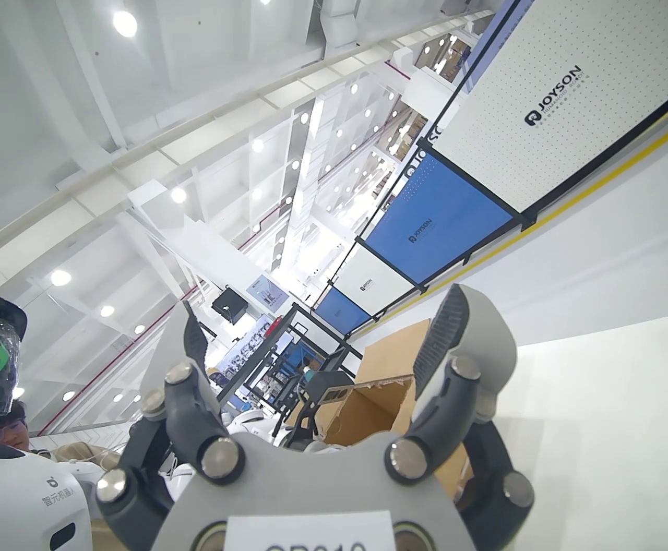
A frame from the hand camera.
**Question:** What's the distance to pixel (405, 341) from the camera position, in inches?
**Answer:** 21.5

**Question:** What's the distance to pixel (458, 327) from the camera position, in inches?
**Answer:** 3.2

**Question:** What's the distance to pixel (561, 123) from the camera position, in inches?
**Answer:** 61.4

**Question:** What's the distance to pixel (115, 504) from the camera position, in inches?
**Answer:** 2.2

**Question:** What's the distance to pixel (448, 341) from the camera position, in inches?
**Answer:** 3.2

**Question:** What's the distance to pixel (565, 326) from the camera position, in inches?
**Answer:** 46.6

